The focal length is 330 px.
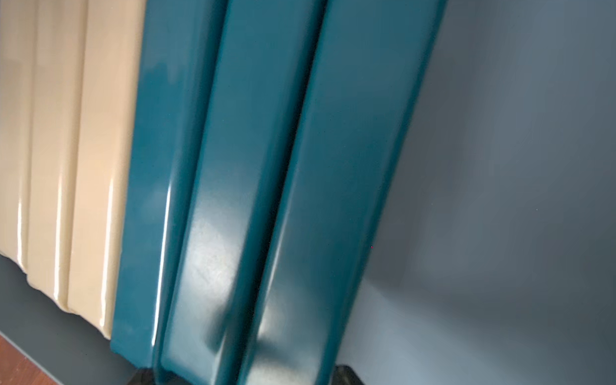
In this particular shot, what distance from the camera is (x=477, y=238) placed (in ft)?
0.38

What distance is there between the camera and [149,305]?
0.11 meters

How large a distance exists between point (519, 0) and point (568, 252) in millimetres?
69

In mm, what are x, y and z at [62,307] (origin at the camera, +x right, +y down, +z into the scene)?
(-110, 48, 131)

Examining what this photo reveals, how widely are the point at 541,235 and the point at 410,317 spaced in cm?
4.6

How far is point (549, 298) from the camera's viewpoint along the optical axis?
0.11m

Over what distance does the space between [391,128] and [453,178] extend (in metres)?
0.04

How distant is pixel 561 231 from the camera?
0.11 meters

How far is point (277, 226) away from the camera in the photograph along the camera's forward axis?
0.318 feet

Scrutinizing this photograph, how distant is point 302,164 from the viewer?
93mm

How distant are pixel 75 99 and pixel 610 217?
17.6 centimetres

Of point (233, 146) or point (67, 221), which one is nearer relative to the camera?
point (233, 146)

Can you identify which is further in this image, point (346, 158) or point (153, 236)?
point (153, 236)

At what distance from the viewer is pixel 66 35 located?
11.3 centimetres

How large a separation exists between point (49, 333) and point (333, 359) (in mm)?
136

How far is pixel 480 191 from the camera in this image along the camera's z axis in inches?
4.52

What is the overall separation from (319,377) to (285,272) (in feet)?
0.10

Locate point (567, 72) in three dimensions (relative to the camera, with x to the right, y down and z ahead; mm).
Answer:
(70, -31, 106)

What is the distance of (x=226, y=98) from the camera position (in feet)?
0.32

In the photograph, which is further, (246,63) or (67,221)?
(67,221)

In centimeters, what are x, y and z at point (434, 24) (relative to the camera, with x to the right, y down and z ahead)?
(2.8, -3.6, 8.4)
